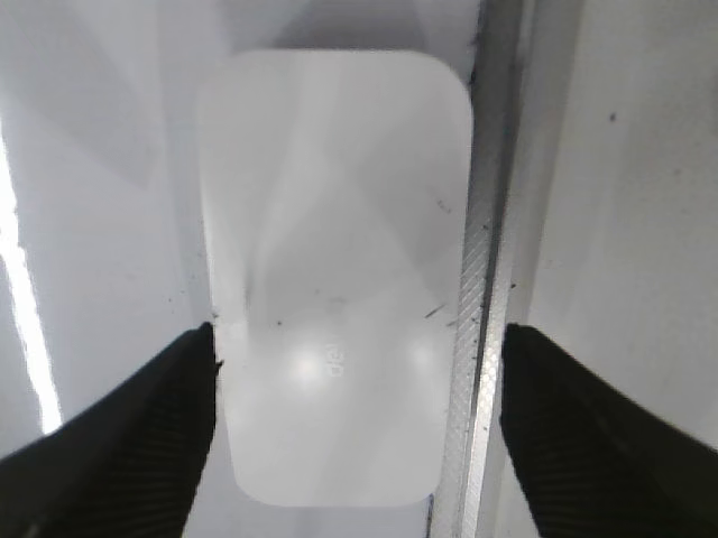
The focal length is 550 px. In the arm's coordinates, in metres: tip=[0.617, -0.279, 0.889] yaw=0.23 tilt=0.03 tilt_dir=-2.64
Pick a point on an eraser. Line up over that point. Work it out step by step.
Eraser: at (337, 304)
Where the gripper would land: (356, 324)
Error right in the image ≈ -0.005 m
Error up in the image ≈ 0.006 m
Image right, in the arm's axes = (cos(yaw), sin(yaw)) = (cos(0.23), sin(0.23)) = (0.974, 0.228)
Image up, in the arm's axes = (-sin(yaw), cos(yaw)) = (-0.228, 0.974)
Move = error right × image right + error up × image up = -0.005 × (0.974, 0.228) + 0.006 × (-0.228, 0.974) = (-0.006, 0.005) m
Target = tip + move = (0.617, -0.279) + (-0.006, 0.005) = (0.611, -0.274) m
Length of the move = √((-0.006)² + 0.005²) = 0.008 m
Lined up before the move (within 0.02 m)? 0.008 < 0.02, so yes
